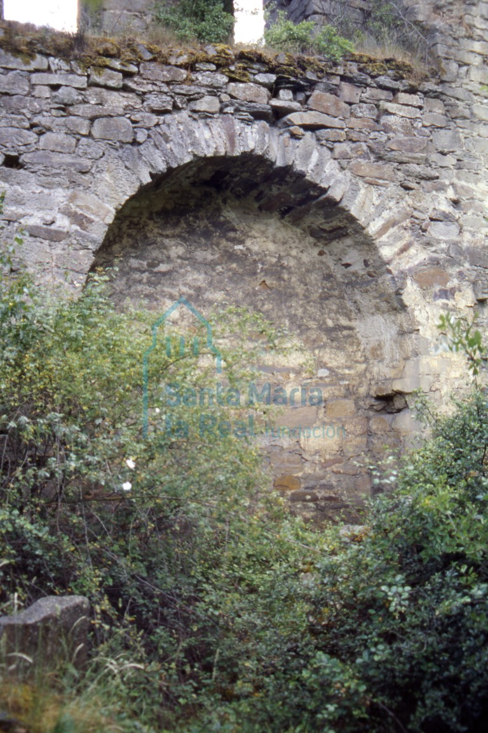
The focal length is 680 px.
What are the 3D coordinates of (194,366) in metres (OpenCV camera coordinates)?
(-0.25, 0.00, 3.38)

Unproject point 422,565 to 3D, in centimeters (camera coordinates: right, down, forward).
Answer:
(74, 82, 283)

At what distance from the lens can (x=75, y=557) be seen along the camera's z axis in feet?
9.25

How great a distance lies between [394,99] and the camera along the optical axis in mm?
5160

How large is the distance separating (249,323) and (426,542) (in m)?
2.72

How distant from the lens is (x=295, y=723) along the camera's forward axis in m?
2.38

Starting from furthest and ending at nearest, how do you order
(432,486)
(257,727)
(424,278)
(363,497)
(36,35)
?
(424,278) → (36,35) → (363,497) → (432,486) → (257,727)

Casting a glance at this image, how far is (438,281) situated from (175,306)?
6.45ft

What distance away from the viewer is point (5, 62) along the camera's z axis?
13.7 feet

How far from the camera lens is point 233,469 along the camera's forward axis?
3158 mm

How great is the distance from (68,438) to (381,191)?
124 inches

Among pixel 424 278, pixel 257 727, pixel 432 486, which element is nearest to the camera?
pixel 257 727

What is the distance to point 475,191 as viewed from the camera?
533 centimetres

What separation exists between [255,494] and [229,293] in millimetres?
2108

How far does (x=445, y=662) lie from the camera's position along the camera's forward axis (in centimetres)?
234

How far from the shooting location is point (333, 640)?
9.00 ft

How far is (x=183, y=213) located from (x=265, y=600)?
3054mm

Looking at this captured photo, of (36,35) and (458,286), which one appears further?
(458,286)

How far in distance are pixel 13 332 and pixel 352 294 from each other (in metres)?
2.95

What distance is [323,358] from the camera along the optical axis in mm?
5398

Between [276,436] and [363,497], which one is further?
[276,436]

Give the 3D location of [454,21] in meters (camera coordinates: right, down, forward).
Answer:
(1.70, -2.79, 5.52)
